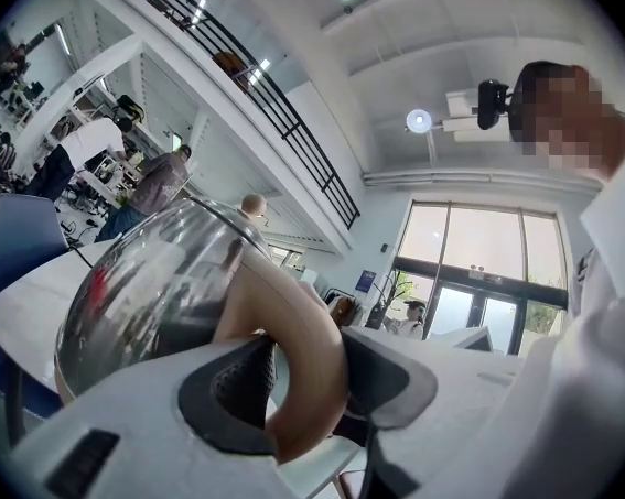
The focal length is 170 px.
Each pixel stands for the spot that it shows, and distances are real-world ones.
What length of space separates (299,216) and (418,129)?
3.284 meters

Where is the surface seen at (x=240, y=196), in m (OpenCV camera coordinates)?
(-1.977, -1.473, 4.265)

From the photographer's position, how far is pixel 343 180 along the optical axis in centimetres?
392.5

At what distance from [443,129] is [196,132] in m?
4.939

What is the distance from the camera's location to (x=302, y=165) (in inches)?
103.88

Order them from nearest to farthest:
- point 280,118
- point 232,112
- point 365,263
point 232,112, point 280,118, point 365,263

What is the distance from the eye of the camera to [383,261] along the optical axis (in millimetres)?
3364

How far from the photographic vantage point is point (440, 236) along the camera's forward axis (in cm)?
319.9

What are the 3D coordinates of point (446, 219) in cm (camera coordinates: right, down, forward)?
(310.6, -68.9, 323.1)

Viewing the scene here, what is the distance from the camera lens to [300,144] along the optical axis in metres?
2.806

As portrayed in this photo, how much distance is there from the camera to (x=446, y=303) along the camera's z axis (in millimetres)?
2538

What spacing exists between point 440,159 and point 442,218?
62.40 inches

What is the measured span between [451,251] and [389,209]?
1.758m

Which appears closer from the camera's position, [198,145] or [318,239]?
[198,145]

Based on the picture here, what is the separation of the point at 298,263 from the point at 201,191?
4714 millimetres

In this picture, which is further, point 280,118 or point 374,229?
point 374,229

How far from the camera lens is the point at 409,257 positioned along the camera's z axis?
340.4cm

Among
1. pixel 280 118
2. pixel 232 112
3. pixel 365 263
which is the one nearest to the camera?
pixel 232 112

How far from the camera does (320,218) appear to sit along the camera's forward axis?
125.84 inches

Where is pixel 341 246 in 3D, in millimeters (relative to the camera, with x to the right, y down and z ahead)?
(662, -77, 3806)

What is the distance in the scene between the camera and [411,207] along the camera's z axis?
3.901 m

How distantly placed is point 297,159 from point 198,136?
6.821 feet

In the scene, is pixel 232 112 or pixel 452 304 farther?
pixel 452 304
